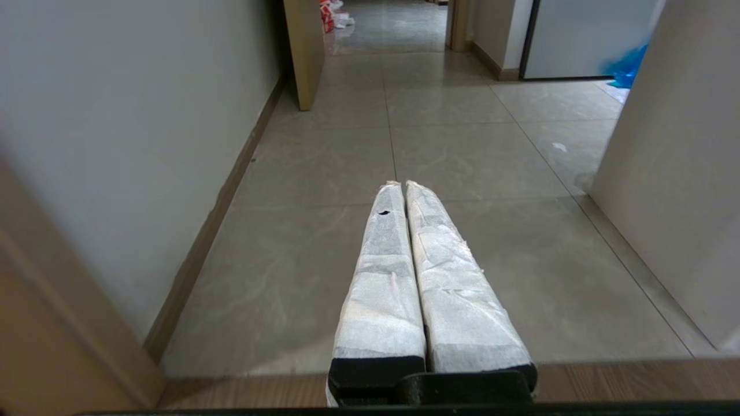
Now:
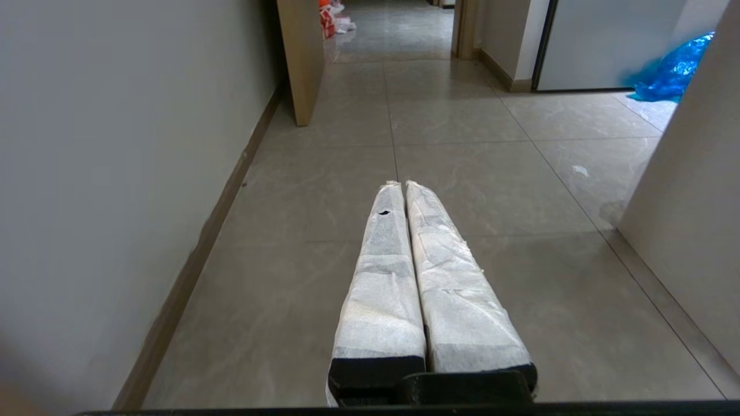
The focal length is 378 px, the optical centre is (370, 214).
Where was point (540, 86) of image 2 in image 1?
[526, 75]
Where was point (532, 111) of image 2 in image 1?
[519, 97]
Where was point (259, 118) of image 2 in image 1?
[265, 102]
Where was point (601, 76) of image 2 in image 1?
[583, 65]
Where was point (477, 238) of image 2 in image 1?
[463, 203]
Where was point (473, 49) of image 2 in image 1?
[466, 42]
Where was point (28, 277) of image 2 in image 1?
[94, 203]
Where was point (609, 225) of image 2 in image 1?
[582, 191]
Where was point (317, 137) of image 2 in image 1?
[319, 120]
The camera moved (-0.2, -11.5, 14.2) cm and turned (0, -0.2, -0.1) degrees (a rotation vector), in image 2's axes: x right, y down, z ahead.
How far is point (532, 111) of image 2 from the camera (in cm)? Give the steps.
Same point in image 1: (519, 97)
Lens distortion: small
With the camera's turn undone = (519, 97) rotated by (0, 0.2, 0.1) degrees = (521, 97)
Disparity in y = 97 - 111 = -14 px
Pixels from centre = 97 - 214 = -117 px
Depth = (focal length * move down - pixels from centre * move ahead) / disparity = (378 * (-11.5) - (-117) * 14.2) / (-14) = (-4347 - (-1661.4)) / (-14) = -2685.6 / (-14) = 191.8 cm
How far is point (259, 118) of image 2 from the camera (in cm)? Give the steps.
Same point in image 1: (265, 102)
Lens distortion: small
With the camera's turn undone = (265, 102) rotated by (0, 0.2, 0.1) degrees = (267, 102)
Disparity in y = 102 - 118 = -16 px
Pixels from centre = 102 - 214 = -112 px
Depth = (focal length * move down - pixels from centre * move ahead) / disparity = (378 * (-11.5) - (-112) * 14.2) / (-16) = (-4347 - (-1590.4)) / (-16) = -2756.6 / (-16) = 172.3 cm
